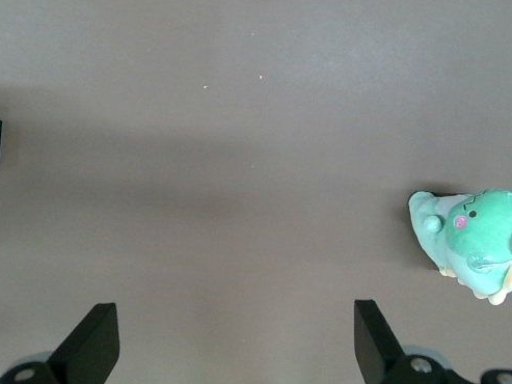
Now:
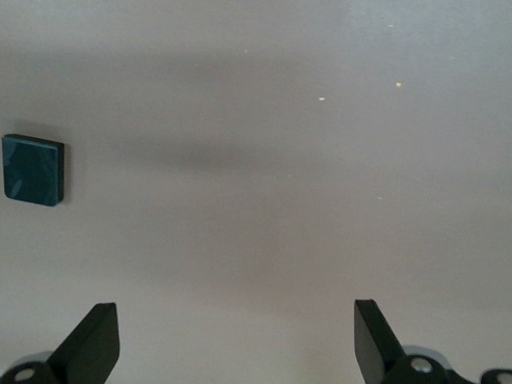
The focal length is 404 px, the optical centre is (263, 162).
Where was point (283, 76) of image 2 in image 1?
[175, 69]
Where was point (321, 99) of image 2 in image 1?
[204, 87]
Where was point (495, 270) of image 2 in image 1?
[345, 225]
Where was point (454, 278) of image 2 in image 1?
[314, 233]
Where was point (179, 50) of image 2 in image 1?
[97, 48]
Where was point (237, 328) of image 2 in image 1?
[142, 283]
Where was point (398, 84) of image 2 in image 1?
[260, 76]
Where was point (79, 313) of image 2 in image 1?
[4, 274]
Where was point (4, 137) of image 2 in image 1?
out of view
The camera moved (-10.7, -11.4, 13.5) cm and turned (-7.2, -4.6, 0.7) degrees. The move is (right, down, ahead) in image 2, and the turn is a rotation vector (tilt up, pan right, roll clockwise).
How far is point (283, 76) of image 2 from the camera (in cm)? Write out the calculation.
In image 1: (175, 69)
Lens distortion: small
Without the rotation = (175, 69) rotated by (7.2, 4.6, -0.7) degrees = (204, 16)
Disparity in x = 204 - 283 = -79 px
Pixels from centre = 204 - 263 = -59 px
Depth = (focal length * move right - pixels from centre * move ahead) / disparity = (404 * (-10.7) - (-59) * 13.5) / (-79) = (-4322.8 - (-796.5)) / (-79) = -3526.3 / (-79) = 44.6 cm
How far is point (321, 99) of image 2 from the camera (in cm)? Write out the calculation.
In image 1: (204, 87)
Lens distortion: small
Without the rotation = (204, 87) rotated by (7.2, 4.6, -0.7) degrees = (234, 34)
Disparity in x = 234 - 321 = -87 px
Pixels from centre = 234 - 263 = -29 px
Depth = (focal length * move right - pixels from centre * move ahead) / disparity = (404 * (-10.7) - (-29) * 13.5) / (-87) = (-4322.8 - (-391.5)) / (-87) = -3931.3 / (-87) = 45.2 cm
